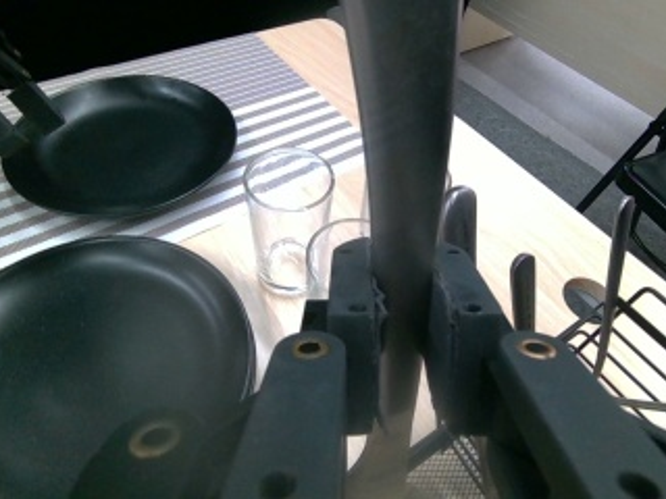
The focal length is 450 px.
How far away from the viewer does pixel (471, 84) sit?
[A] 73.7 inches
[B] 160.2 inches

[A]

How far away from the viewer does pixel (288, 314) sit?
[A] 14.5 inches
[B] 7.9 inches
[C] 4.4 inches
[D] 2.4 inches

[A]

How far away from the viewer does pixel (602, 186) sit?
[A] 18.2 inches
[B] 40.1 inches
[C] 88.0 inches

[B]

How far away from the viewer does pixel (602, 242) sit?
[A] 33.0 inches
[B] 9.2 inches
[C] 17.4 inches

[C]

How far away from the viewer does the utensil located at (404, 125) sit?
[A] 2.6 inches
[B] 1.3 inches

[A]

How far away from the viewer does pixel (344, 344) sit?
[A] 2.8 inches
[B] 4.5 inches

[A]

